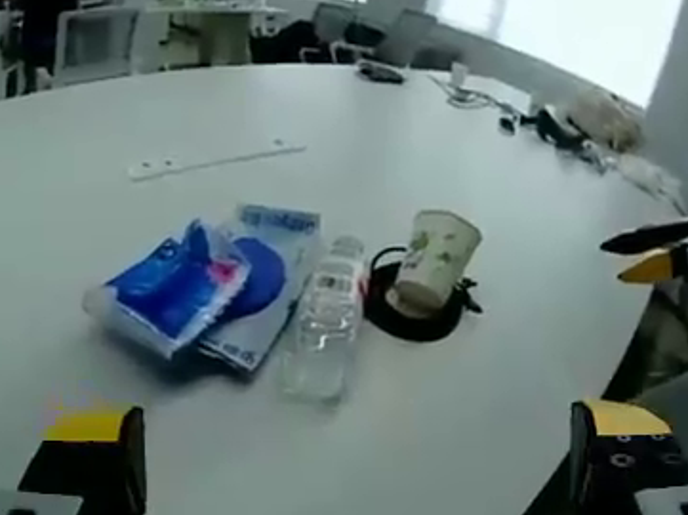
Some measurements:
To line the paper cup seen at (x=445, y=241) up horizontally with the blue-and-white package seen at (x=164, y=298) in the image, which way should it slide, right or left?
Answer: left
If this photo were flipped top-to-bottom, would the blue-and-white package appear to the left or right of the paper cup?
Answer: left
